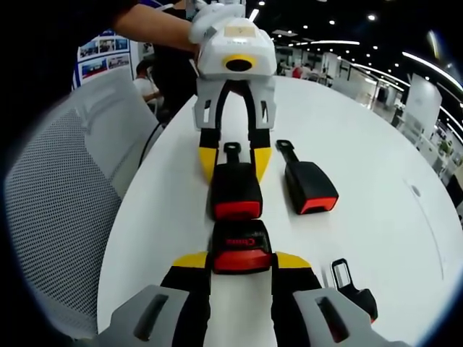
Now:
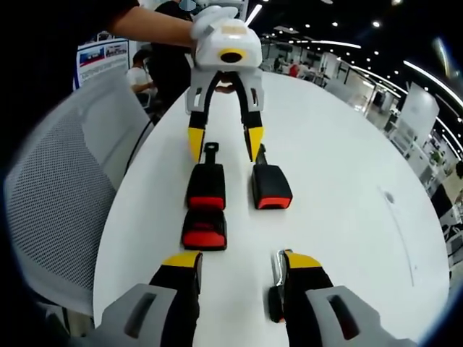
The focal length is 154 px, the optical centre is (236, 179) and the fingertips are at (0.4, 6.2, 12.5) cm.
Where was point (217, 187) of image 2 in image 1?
[248, 189]
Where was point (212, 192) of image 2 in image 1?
[242, 196]
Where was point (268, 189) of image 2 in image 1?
[310, 189]
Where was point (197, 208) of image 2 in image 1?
[227, 218]
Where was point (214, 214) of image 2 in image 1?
[251, 224]
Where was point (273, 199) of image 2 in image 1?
[318, 200]
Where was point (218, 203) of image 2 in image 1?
[253, 208]
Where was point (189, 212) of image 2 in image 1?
[216, 225]
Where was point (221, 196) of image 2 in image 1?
[257, 200]
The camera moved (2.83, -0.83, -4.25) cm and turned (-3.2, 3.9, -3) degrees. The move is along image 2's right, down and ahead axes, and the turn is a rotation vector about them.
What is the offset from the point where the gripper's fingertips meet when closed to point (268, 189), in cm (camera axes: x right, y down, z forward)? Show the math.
Match in image 1: (310, 189)
Lens distortion: too large to triangulate
Depth ≈ 20.3 cm
Right of the camera = (x - centre x) * depth / focal length = (268 - 236) * 20.3 / 154 = 4.2 cm
Down from the camera = (y - centre y) * depth / focal length = (189 - 179) * 20.3 / 154 = 1.3 cm
From the fingertips = (right, down, depth) - fingertips = (4.2, 1.3, 20.3) - (0.4, 6.2, 12.5) = (3.8, -4.9, 7.8) cm
Would closing now pinch that exact spot? no
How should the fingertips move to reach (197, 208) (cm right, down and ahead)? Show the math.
Match in image 1: (227, 218)
Lens distortion: small
Without the rotation = (227, 218) rotated by (3.2, -3.9, 3) degrees = (215, 208)
Parallax in x = 215 - 197 = 18 px
Pixels from centre = 215 - 236 = -21 px
Depth = (focal length * move right - pixels from centre * move ahead) / parallax = (154 * 2.83 - (-21) * (-4.25)) / 18 = (435.82 - 89.25) / 18 = 346.57 / 18 = 19.3 cm
Right of the camera ≈ -5.1 cm
Down from the camera ≈ 3.8 cm
From the fingertips = (right, down, depth) - fingertips = (-5.1, 3.8, 19.3) - (0.4, 6.2, 12.5) = (-5.5, -2.4, 6.8) cm
Would closing now pinch that exact spot? no
